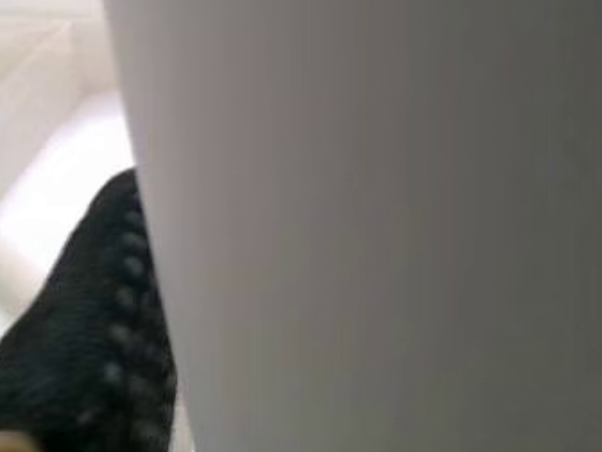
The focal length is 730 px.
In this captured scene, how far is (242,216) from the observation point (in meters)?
0.052

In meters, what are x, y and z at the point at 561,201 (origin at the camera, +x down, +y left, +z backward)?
(-0.002, -0.016, -0.045)

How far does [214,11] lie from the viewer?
4.5 cm

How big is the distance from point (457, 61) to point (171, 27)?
19 millimetres

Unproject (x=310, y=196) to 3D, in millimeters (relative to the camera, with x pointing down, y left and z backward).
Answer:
(-2, -1, -49)

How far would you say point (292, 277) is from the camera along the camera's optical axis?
53 millimetres

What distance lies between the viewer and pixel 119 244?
0.070 m

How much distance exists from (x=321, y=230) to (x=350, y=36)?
0.54 inches

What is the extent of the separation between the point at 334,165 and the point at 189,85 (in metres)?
0.012

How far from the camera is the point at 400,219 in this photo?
0.155 feet

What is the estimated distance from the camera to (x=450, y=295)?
50 mm

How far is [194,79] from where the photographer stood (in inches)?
1.91

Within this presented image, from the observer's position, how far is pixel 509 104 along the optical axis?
42mm

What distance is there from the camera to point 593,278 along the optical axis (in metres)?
0.048

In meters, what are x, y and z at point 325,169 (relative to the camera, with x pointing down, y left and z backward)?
(-0.004, -0.002, -0.047)
